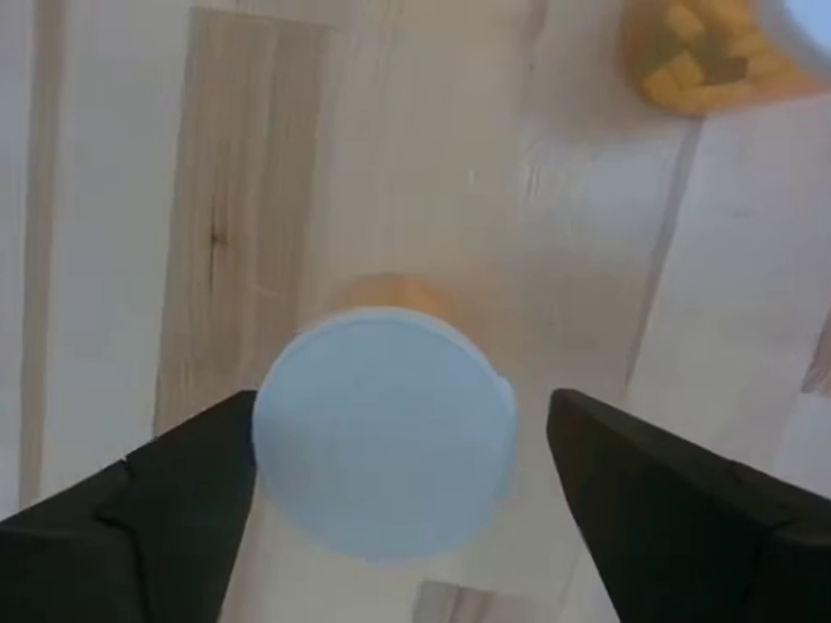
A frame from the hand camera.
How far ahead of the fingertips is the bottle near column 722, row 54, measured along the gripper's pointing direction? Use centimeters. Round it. About 5 centimeters.
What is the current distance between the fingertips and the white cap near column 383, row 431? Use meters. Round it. About 0.02 meters.
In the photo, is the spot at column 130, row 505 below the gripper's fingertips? Yes.
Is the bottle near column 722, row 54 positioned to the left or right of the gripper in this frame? Right.
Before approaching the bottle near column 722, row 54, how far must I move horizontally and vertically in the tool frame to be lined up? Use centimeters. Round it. Right: 7 centimeters; up: 7 centimeters.
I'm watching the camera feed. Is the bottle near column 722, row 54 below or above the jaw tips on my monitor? Above.
